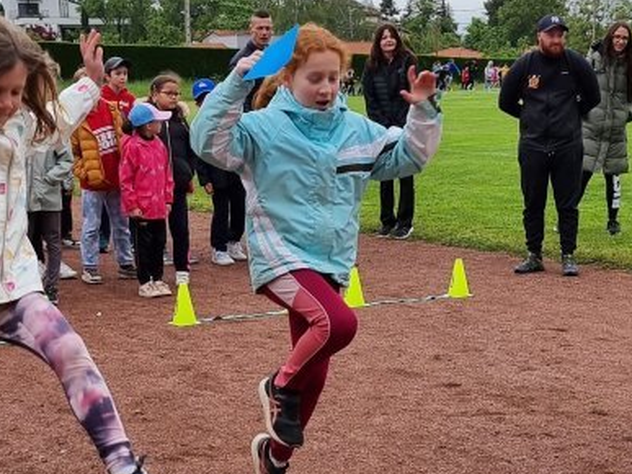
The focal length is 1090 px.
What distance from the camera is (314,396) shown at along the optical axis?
15.4ft

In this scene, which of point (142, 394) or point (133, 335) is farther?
point (133, 335)

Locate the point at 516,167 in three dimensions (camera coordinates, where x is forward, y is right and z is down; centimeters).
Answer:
(2001, 366, -127)

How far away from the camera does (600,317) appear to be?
863 centimetres

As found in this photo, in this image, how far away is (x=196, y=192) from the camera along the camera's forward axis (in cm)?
1761

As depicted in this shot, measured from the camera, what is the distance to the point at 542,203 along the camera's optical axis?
10.6 meters

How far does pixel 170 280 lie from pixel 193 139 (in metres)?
6.15

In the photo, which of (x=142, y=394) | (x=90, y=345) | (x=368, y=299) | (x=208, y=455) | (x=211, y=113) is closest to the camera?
(x=211, y=113)

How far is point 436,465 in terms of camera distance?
525cm

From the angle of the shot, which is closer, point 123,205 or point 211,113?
point 211,113

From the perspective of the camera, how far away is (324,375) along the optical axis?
183 inches

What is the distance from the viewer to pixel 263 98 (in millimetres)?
5043

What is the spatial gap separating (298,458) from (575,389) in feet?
6.74

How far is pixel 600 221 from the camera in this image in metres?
13.6

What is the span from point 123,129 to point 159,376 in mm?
3674

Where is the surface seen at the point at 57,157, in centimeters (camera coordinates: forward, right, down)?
(952, -229, -70)

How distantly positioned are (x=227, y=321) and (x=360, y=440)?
3155mm

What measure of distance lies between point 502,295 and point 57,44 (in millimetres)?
41270

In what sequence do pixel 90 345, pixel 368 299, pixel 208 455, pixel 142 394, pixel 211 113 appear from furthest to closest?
1. pixel 368 299
2. pixel 90 345
3. pixel 142 394
4. pixel 208 455
5. pixel 211 113

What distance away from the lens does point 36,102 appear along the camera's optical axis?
4.29 metres

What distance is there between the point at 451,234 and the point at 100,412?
9.49m

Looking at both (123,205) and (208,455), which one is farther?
(123,205)

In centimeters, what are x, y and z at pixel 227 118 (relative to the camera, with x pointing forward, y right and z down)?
(450, -37, -49)
